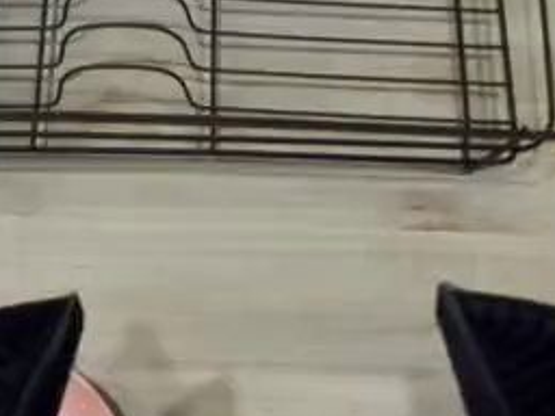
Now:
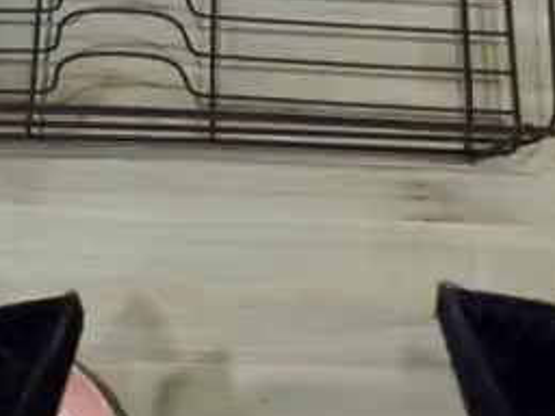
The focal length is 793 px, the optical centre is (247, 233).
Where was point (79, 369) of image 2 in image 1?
[81, 377]
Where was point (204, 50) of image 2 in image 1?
[205, 65]
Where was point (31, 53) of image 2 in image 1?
[35, 69]
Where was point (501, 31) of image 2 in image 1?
[496, 45]
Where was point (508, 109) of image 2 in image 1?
[504, 119]
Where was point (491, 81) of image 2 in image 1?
[487, 93]
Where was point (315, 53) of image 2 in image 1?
[314, 67]
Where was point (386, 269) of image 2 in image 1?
[388, 278]
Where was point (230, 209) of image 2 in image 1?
[232, 220]
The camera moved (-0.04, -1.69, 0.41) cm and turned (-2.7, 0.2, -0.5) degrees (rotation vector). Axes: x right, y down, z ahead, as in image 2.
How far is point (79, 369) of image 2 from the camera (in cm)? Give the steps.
Same point in image 1: (81, 377)
Lens distortion: small
With the camera's turn undone = (81, 377) rotated by (2.7, -0.2, 0.5) degrees = (78, 337)
Disparity in y = 337 - 369 = -32 px
Pixels from centre = 337 - 233 = 104 px
Depth = (focal length * move down - pixels from centre * move ahead) / disparity = (793 * (-1.69) - 104 * 0.41) / (-32) = (-1340.17 - 42.64) / (-32) = -1382.81 / (-32) = 43.2 cm
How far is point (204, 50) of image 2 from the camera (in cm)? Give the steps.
Same point in image 1: (205, 65)
Lens distortion: small
With the camera's turn undone = (205, 65) rotated by (2.7, -0.2, 0.5) degrees = (203, 25)
Disparity in y = 25 - 50 = -25 px
Pixels from centre = 25 - 233 = -208 px
Depth = (focal length * move down - pixels from centre * move ahead) / disparity = (793 * (-1.69) - (-208) * 0.41) / (-25) = (-1340.17 - (-85.28)) / (-25) = -1254.89 / (-25) = 50.2 cm
